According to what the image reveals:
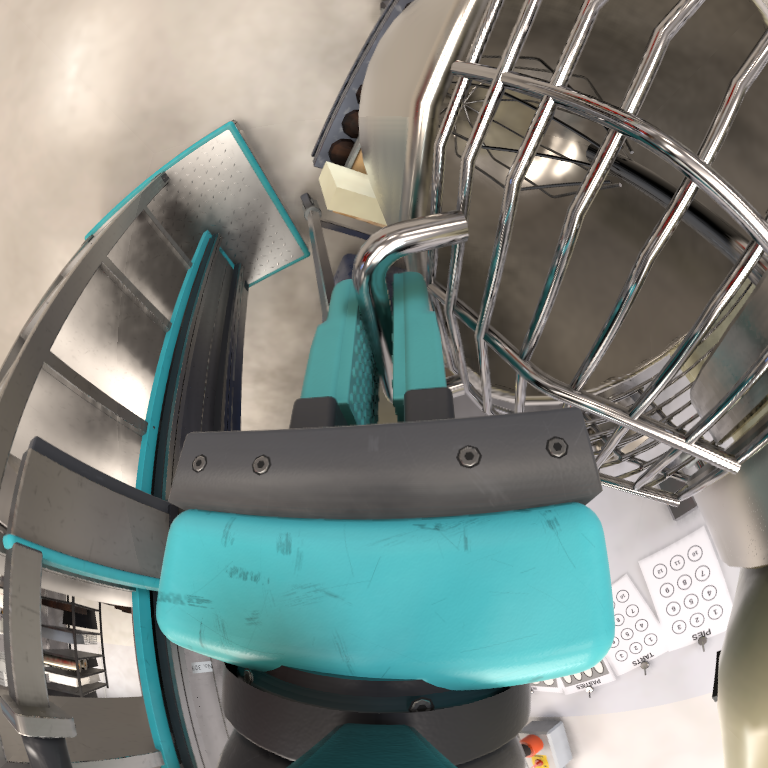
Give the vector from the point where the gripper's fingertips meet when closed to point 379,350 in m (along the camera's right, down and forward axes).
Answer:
(-0.002, 0.015, -0.011)

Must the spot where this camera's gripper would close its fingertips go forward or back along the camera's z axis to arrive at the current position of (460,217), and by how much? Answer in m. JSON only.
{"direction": "back", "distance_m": 0.044}

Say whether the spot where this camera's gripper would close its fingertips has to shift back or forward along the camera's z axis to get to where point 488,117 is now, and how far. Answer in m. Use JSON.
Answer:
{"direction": "back", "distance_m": 0.059}

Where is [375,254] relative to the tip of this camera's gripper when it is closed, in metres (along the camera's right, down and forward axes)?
(-0.003, -0.008, -0.041)

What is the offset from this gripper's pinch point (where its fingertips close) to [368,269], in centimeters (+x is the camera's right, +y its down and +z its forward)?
(-0.5, -0.5, -3.8)

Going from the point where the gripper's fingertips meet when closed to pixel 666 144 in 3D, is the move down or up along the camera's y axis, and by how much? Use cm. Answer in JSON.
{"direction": "up", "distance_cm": 2.0}

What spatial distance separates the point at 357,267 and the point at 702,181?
0.089 meters

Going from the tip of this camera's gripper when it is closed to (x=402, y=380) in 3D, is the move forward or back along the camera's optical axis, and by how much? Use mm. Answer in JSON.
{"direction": "back", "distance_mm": 44}

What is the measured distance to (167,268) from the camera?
0.758 metres

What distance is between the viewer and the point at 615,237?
359mm

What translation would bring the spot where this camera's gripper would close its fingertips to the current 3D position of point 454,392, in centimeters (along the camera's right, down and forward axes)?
(3.1, 3.0, 2.1)

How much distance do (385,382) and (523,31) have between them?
129mm

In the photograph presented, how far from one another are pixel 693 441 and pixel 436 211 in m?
0.116

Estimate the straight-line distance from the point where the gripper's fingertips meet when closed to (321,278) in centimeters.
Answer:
68.3

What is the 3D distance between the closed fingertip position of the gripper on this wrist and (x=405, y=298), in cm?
2.7

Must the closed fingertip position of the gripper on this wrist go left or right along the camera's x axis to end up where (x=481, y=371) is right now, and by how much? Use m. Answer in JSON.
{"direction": "right", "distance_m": 0.038}

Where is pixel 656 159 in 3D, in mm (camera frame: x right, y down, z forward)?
(348, -286, 267)

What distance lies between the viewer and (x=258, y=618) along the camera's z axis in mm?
49

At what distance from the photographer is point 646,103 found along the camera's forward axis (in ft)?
0.732

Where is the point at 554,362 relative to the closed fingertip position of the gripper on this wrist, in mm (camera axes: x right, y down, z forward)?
(177, 4, 196)
